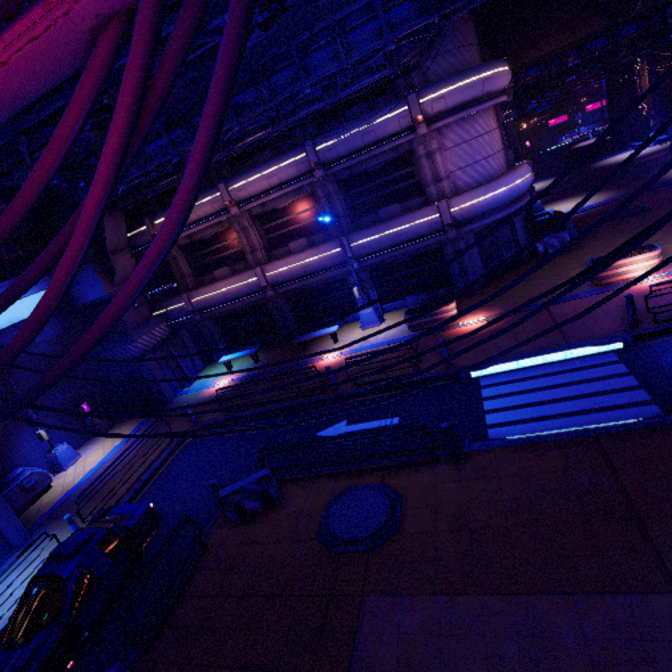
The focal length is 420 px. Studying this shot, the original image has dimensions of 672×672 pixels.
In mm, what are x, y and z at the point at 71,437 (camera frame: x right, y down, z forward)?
(-13500, 5140, 20824)

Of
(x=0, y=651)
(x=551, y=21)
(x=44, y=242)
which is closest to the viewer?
(x=0, y=651)

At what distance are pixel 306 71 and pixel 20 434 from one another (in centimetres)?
1935

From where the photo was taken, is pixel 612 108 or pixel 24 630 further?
pixel 612 108

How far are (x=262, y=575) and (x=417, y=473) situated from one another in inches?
173

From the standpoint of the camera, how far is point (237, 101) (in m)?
12.8

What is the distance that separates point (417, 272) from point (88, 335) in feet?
66.8

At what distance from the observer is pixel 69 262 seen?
2436 mm

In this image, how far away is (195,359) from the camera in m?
25.4

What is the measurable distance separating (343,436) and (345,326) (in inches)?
499

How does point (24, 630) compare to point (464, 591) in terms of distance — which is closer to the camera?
point (464, 591)

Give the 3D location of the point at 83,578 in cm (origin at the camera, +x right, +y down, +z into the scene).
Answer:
(-591, 563, 961)

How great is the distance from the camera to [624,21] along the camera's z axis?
24373mm

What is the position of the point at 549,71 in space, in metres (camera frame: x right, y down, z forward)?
(12.81, -16.09, 26.38)

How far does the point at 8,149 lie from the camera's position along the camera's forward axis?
635 cm

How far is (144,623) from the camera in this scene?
31.9 ft

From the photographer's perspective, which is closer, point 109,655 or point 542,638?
point 542,638

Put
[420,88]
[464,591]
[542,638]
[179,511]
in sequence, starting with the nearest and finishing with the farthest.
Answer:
1. [542,638]
2. [464,591]
3. [179,511]
4. [420,88]

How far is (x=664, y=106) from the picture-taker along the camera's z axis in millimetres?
37287

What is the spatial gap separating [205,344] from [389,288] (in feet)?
40.6

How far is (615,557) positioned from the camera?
746cm

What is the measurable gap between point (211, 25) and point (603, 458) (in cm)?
1052

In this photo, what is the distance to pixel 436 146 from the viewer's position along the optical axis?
19.0 meters
